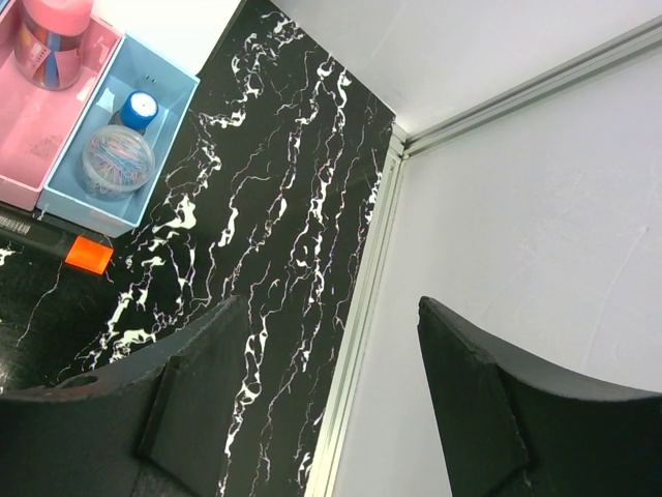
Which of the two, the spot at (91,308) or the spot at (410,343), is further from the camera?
the spot at (410,343)

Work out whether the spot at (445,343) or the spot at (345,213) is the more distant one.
the spot at (345,213)

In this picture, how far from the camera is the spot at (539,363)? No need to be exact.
about 9 cm

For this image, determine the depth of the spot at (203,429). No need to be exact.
about 10 cm

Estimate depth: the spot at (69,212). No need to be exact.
about 35 cm

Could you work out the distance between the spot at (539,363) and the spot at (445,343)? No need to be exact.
about 3 cm

